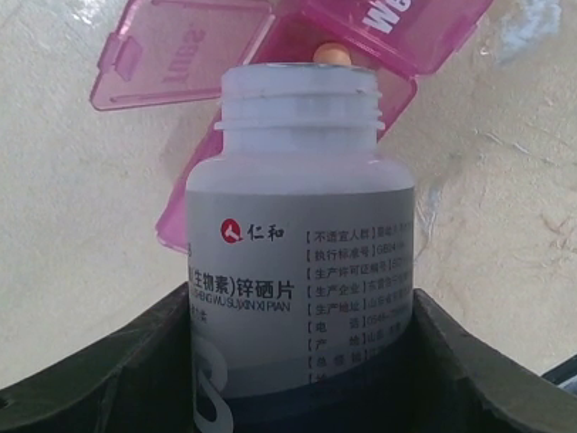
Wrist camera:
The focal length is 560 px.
(1) Which is nearer in depth, the point at (x=40, y=31) or the point at (x=361, y=412)?
Solution: Looks like the point at (x=361, y=412).
(2) what depth is the point at (x=367, y=181) at
[inches]
Solution: 4.1 inches, roughly.
(3) Estimate how far from the lens the white bottle at (x=299, y=253) is. [inches]
Solution: 4.0 inches, roughly.
(4) How far would I have to move to get from the point at (x=414, y=23) to the white bottle at (x=299, y=253) in a straight line? [inches]
Solution: Roughly 2.6 inches in a straight line.
(5) What's the range from the camera to the point at (x=260, y=87)? [inches]
Solution: Roughly 4.2 inches from the viewpoint.
(6) Q: distance between the point at (x=260, y=87) and the point at (x=145, y=203)? [inches]
Solution: The distance is about 3.9 inches.
(7) Depth estimate for the point at (x=414, y=23), please. [inches]
Solution: Somewhere near 5.1 inches.
(8) Is the point at (x=145, y=203) set back farther from the camera than the point at (x=512, y=47)? (yes/no)
Solution: Yes
